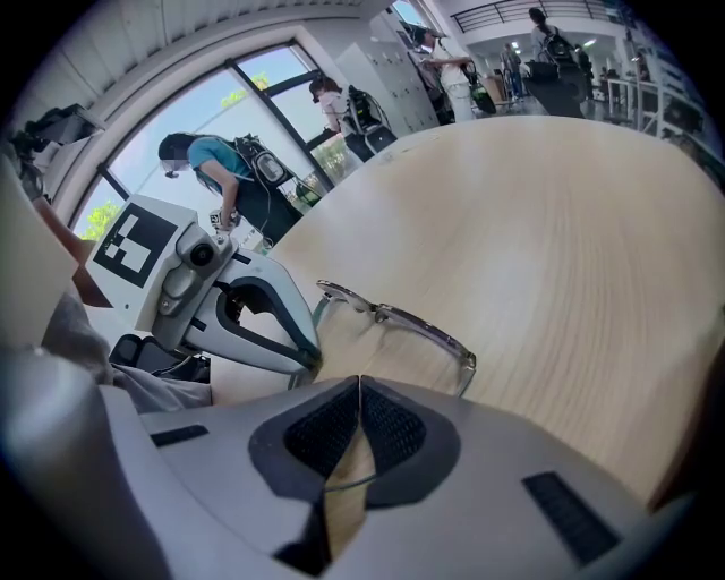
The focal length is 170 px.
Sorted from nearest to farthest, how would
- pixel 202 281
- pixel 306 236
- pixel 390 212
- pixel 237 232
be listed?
pixel 202 281 → pixel 390 212 → pixel 306 236 → pixel 237 232

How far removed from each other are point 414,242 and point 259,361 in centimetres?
18.3

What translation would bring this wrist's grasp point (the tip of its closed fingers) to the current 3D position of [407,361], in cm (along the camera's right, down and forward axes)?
(3.9, -0.4, 0.5)

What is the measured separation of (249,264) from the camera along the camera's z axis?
138 mm

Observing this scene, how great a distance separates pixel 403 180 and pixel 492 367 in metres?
0.331

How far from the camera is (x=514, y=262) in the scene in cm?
10.7

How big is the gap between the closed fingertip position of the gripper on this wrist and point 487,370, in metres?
0.085

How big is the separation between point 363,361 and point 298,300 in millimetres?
75

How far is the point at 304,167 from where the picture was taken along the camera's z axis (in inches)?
68.77

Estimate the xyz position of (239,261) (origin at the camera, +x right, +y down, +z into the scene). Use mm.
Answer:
(-114, -29, 140)

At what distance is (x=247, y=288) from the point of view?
0.454 ft

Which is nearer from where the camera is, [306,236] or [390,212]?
[390,212]

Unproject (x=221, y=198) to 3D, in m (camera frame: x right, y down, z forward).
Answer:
(-1.439, -0.954, 1.342)

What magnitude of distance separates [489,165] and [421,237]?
0.185 m

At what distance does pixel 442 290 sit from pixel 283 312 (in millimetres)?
133

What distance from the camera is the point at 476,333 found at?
0.321ft

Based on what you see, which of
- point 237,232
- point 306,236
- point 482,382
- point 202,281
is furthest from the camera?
point 237,232

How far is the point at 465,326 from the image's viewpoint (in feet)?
0.343

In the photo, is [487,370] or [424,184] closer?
[487,370]

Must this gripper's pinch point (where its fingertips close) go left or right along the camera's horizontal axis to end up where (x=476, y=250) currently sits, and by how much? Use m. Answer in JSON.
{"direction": "right", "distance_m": 0.108}

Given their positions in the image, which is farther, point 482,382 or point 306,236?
point 306,236

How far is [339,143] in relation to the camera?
1.848 metres

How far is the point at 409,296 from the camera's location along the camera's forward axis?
0.143 metres

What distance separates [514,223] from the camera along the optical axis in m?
0.123

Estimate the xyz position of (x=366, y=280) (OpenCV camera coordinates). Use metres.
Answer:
(0.005, -0.012, 0.183)

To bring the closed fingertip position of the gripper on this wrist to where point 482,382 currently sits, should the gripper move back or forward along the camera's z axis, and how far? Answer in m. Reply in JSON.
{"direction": "back", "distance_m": 0.026}

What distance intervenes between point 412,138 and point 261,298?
717 millimetres
